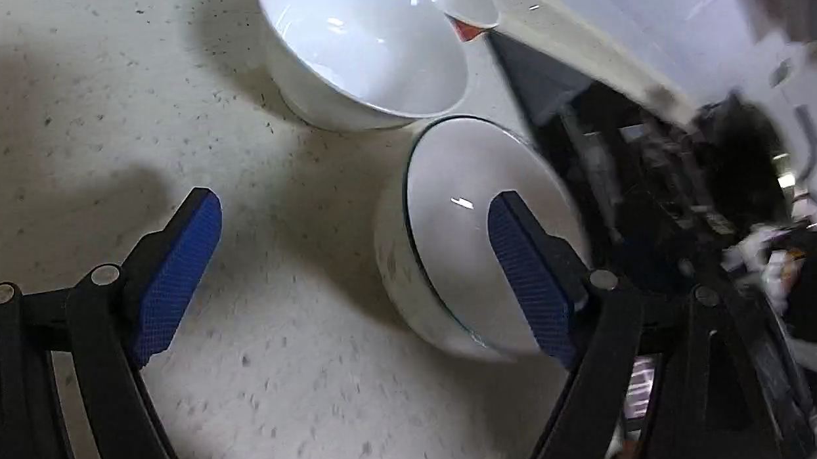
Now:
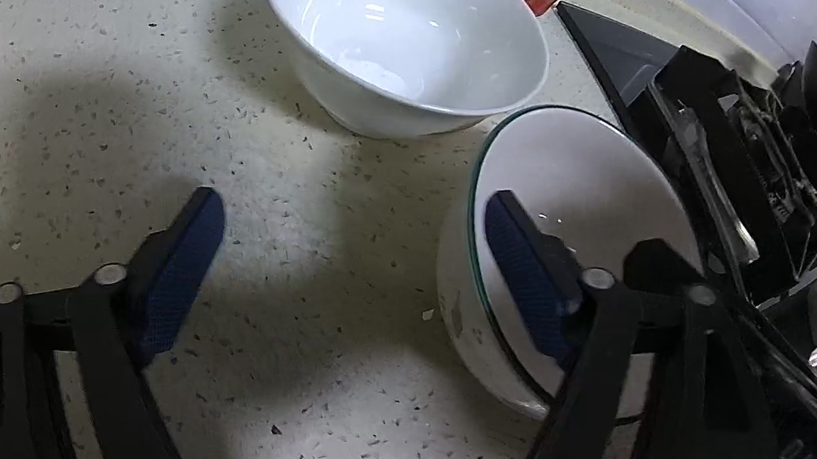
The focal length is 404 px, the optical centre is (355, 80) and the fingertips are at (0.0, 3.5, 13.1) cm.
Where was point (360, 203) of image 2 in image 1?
[310, 180]
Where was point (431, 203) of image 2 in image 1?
[366, 184]
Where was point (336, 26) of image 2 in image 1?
[303, 32]
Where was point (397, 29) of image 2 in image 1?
[352, 42]
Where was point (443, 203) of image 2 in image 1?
[377, 184]
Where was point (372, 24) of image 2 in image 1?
[332, 35]
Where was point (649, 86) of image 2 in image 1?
[561, 110]
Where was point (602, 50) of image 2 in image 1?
[524, 73]
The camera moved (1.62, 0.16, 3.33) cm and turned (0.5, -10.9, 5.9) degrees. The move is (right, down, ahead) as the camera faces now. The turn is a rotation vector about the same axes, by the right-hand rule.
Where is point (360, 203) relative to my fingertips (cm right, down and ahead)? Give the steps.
In image 1: (310, 180)
Lens distortion: small
Corrected for the turn = (310, 180) rotated by (-0.5, 10.9, -5.9) degrees = (398, 184)
Shift in x = 398 - 360 = 38 px
Pixels from centre = 398 - 355 = 43 px
Depth = (focal length × move right - pixels from centre × move ahead) / shift = (404 × 1.62 - 43 × 3.33) / 38 = (654.48 - 143.19) / 38 = 511.29 / 38 = 13.5 cm
Right of the camera = (x - centre x) × depth / focal length = (360 - 355) × 13.5 / 404 = 0.2 cm
Down from the camera = (y - centre y) × depth / focal length = (203 - 80) × 13.5 / 404 = 4.1 cm
Offset = (right, down, depth) - fingertips = (0.2, 4.1, 13.5) - (0.0, 3.5, 13.1) = (0.2, 0.6, 0.4) cm
Between the fingers? yes
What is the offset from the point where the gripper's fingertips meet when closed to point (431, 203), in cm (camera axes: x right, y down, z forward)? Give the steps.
In image 1: (366, 184)
Lens distortion: too large to triangulate
Depth by eye ≈ 14.8 cm
Right of the camera ≈ 2.9 cm
Down from the camera ≈ 4.7 cm
Offset = (right, down, depth) - fingertips = (2.9, 4.7, 14.8) - (0.0, 3.5, 13.1) = (2.9, 1.2, 1.7) cm
Between the fingers? maybe
